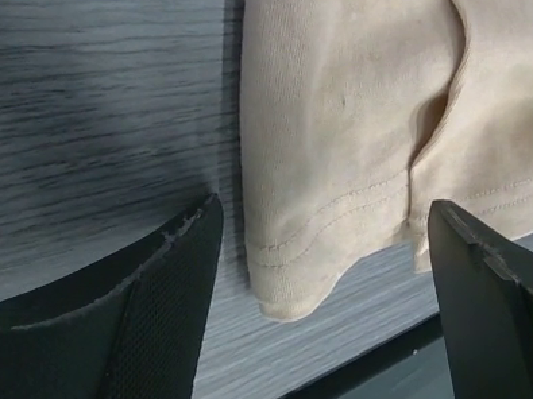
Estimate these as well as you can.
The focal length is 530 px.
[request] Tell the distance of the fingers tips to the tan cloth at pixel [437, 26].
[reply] Roughly 7.0 centimetres
